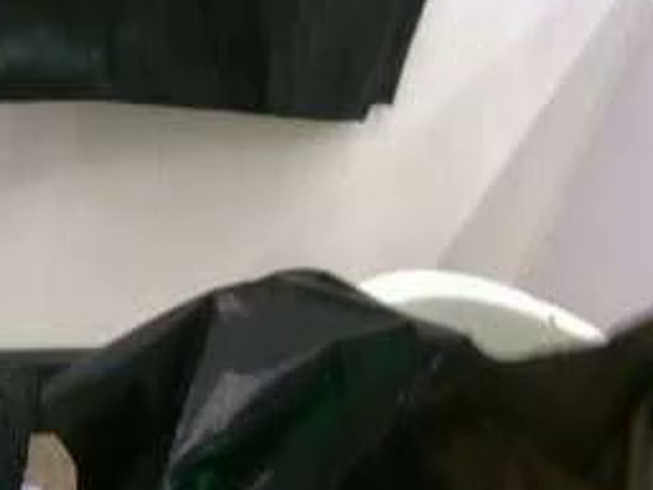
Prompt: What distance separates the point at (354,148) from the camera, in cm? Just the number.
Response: 63.7

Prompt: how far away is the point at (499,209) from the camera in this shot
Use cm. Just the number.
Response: 77.1

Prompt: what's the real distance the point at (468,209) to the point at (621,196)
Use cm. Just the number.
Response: 13.6

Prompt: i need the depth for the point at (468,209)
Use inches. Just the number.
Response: 29.3

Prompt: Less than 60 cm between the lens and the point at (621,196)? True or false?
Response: False

